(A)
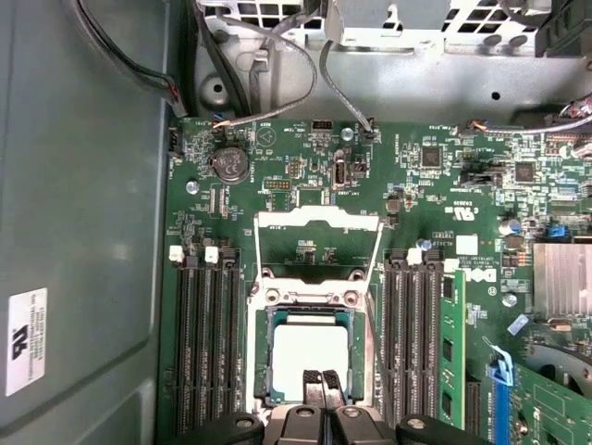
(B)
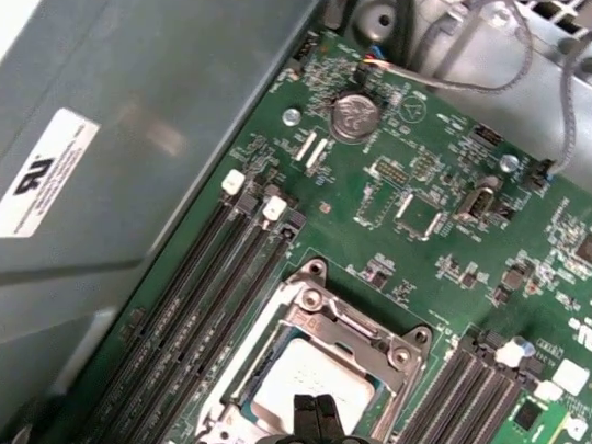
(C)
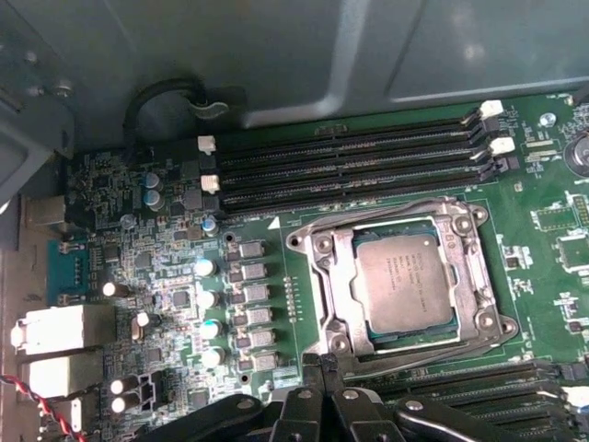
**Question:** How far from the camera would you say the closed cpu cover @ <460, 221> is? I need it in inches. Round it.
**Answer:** roughly 7 inches

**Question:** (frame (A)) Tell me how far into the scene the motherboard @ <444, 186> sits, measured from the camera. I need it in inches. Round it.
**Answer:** roughly 9 inches

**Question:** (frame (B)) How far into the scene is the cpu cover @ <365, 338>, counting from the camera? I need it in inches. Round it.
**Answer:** roughly 7 inches

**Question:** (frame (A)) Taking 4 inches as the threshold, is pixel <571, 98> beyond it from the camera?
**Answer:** yep

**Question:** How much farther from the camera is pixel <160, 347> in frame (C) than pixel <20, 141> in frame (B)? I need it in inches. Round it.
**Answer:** 4 inches

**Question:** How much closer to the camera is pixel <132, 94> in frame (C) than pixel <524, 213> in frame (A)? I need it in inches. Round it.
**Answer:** 3 inches

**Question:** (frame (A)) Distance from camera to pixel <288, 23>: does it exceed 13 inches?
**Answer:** nope

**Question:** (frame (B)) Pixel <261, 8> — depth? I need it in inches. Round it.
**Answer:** roughly 6 inches

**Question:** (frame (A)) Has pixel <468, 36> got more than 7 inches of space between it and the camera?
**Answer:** yep

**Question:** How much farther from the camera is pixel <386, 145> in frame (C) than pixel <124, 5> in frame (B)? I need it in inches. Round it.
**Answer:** 4 inches

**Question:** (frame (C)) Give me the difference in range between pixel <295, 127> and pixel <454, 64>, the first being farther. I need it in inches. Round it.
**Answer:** roughly 1 inch

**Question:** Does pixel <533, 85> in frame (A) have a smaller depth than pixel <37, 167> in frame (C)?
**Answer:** nope

